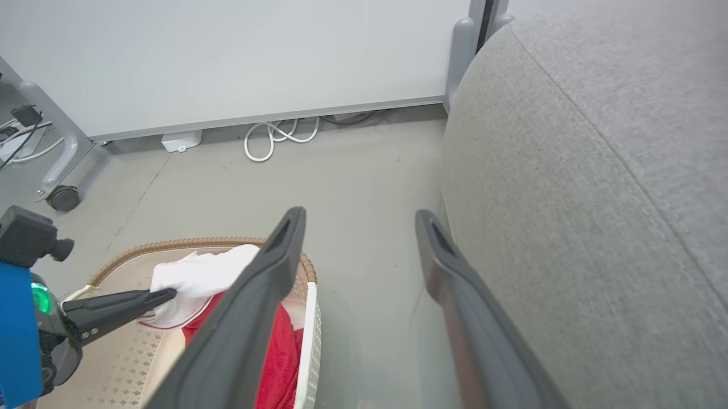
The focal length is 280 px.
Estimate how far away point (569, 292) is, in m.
0.15
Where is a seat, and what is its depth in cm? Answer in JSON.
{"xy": [598, 199], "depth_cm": 14.5}
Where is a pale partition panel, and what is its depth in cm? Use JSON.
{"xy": [227, 57], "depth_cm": 58.1}
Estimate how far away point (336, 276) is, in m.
0.49
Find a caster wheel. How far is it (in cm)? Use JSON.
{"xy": [63, 199], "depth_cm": 64.2}
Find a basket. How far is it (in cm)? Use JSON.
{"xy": [170, 245], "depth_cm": 36.4}
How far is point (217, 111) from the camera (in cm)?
68.0
